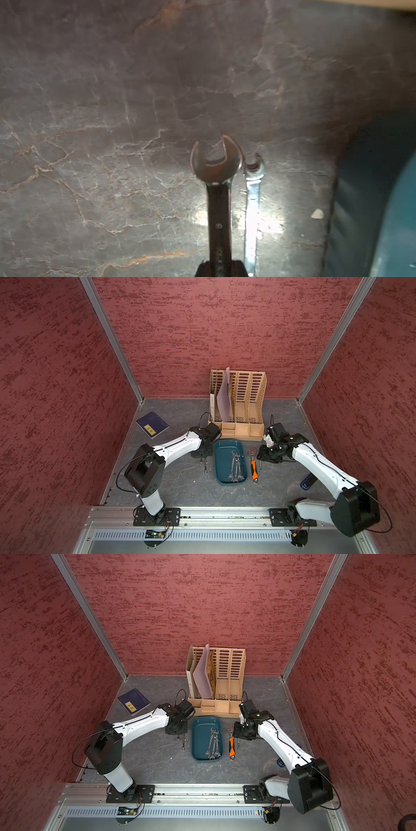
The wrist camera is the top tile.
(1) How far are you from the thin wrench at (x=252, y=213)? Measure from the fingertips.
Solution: roughly 0.063 metres
